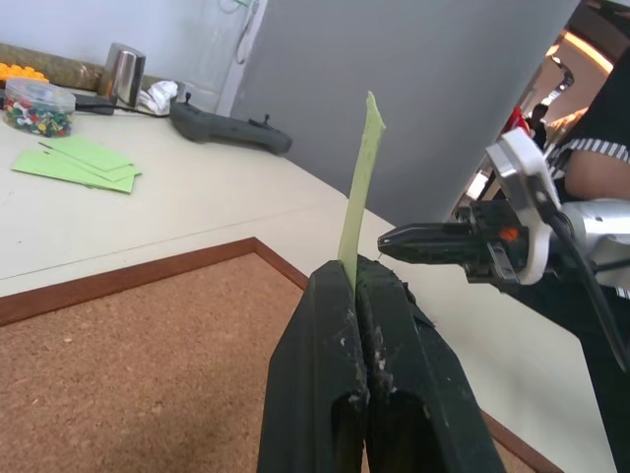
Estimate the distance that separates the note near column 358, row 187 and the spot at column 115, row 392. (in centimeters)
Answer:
Around 15cm.
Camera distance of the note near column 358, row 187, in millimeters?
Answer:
Depth: 105mm.
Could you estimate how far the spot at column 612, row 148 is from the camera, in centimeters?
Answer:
67cm.
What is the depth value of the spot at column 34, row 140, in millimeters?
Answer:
Depth: 400mm.
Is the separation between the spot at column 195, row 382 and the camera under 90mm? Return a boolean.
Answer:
False
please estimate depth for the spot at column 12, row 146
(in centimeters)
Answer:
Roughly 37cm from the viewpoint.
